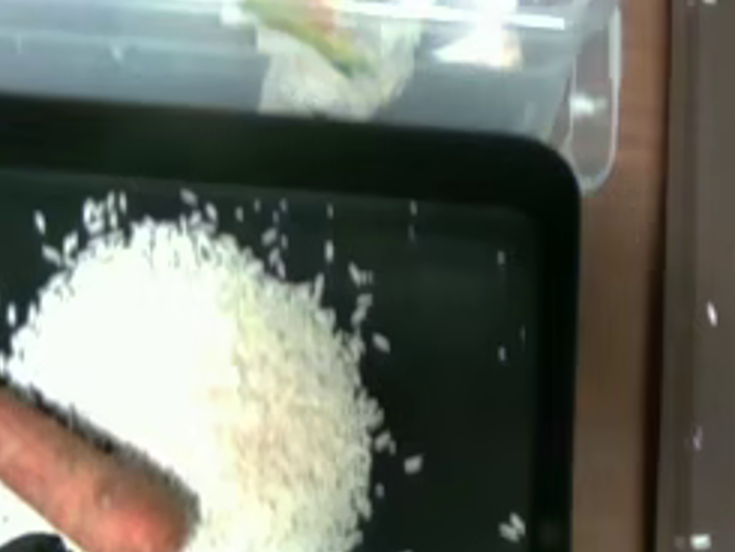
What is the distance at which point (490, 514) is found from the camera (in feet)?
1.087

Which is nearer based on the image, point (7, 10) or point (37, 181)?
point (7, 10)

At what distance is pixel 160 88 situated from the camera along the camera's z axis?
14.20 inches

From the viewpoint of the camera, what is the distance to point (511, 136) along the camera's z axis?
343 mm

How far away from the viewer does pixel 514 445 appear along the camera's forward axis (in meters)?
0.339

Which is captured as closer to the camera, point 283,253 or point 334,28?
point 334,28

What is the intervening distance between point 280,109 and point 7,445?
0.468ft

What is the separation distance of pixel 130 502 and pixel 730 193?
0.804ft

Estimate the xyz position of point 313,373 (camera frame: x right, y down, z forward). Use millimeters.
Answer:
(-17, 34, 354)

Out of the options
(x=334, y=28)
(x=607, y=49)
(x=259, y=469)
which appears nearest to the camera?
(x=334, y=28)

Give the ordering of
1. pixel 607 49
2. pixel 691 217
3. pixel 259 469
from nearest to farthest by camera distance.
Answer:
pixel 259 469 → pixel 691 217 → pixel 607 49

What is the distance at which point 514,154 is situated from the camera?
0.348 m

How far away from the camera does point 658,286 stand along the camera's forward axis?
0.361m

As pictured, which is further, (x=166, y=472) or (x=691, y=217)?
(x=691, y=217)

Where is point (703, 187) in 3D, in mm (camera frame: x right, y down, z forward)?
(135, -35, 375)

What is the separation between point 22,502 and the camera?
1.129ft

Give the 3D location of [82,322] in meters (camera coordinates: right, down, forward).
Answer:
(-0.099, 0.016, 0.369)

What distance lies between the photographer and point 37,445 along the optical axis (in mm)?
329

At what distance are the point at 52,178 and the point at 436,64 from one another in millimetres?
162

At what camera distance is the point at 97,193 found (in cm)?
39.1

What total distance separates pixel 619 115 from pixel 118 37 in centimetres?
19.4

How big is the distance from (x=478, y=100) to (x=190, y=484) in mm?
165

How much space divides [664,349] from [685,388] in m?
0.016
